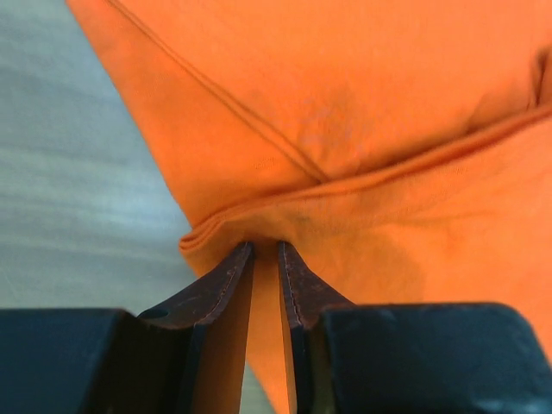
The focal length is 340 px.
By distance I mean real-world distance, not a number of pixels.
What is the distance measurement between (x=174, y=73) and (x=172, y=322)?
0.319ft

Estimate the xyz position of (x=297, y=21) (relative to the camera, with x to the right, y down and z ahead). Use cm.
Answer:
(0.7, -7.1, 12.5)

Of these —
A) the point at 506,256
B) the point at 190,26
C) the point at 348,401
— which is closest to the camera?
the point at 348,401

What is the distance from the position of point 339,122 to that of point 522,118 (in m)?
0.08

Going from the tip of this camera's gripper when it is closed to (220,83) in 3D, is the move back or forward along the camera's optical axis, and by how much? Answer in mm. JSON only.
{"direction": "back", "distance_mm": 22}

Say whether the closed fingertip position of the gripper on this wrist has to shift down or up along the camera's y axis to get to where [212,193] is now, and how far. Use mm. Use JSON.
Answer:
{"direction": "up", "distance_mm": 24}

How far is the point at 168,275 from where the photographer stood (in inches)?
6.18

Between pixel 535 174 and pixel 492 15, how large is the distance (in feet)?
0.23

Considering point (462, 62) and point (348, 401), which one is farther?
point (462, 62)

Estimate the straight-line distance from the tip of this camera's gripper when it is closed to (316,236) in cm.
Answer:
2.3

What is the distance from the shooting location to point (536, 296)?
171 millimetres

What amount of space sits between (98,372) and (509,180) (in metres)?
0.17

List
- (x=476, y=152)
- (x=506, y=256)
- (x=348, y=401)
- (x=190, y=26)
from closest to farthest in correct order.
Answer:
(x=348, y=401), (x=190, y=26), (x=476, y=152), (x=506, y=256)

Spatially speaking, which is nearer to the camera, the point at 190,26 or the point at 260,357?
the point at 190,26

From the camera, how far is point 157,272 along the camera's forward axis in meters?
0.16

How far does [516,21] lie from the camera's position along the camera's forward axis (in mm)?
132

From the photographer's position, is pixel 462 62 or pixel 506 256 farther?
pixel 506 256

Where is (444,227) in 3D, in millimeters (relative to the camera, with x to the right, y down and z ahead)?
(77, 7, 155)

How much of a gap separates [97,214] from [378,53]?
0.13 metres

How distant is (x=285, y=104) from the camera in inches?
5.22

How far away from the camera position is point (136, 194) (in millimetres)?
144

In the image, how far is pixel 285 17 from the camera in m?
0.12

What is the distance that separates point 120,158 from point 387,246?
0.12 meters

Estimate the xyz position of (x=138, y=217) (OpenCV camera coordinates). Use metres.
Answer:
(-0.061, 0.003, 0.147)

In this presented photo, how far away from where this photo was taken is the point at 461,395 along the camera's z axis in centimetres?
2.9

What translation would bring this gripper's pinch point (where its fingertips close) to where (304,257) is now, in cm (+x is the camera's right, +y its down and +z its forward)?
(1.8, 0.4, 0.5)

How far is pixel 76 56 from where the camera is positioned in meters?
0.13
